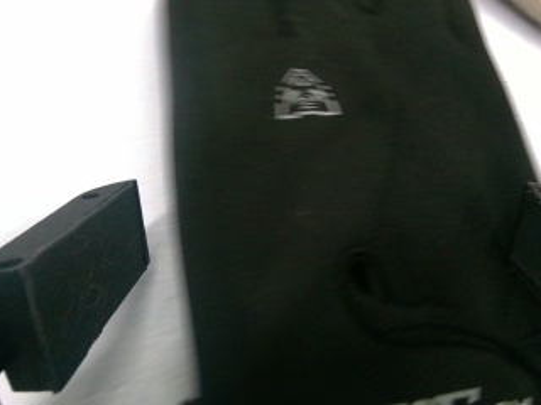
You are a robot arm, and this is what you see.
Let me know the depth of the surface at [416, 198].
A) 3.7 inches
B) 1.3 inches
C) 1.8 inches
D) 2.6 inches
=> A)
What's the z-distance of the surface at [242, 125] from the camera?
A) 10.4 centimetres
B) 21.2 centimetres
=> A)
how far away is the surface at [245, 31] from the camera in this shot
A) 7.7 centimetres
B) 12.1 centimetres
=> B)
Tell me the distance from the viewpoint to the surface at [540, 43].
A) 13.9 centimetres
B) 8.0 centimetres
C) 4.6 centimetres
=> A)
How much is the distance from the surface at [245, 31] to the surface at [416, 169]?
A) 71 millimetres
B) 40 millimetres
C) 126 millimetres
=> A)
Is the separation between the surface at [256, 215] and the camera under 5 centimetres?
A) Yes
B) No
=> B)
